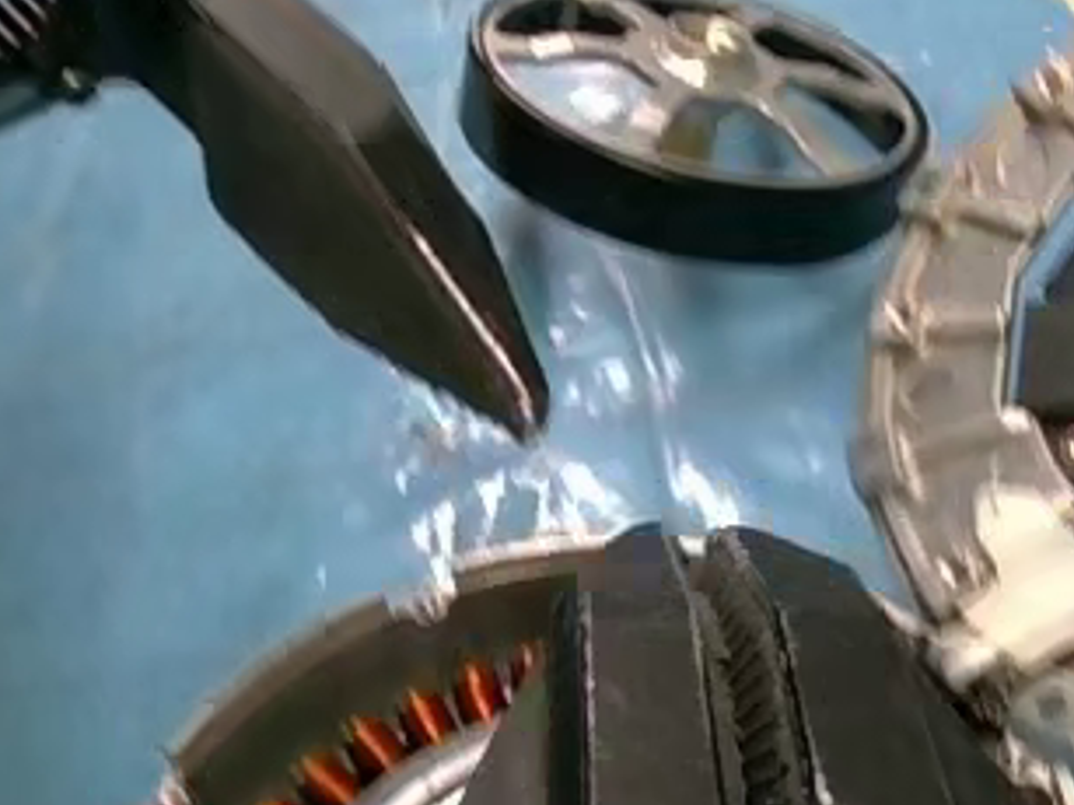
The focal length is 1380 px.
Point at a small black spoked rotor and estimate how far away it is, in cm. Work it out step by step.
Location: (690, 117)
Opposite edges: (466, 64), (907, 174)
Apparent size = √((907 − 466)² + (174 − 64)²) = 455 px
Physical size ≈ 7.7 cm
Depth = focal length × physical size ÷ apparent size = 1380 × 7.7 ÷ 455 = 23.4 cm
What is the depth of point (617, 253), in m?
0.25
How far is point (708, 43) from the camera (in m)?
0.25
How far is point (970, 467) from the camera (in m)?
0.14
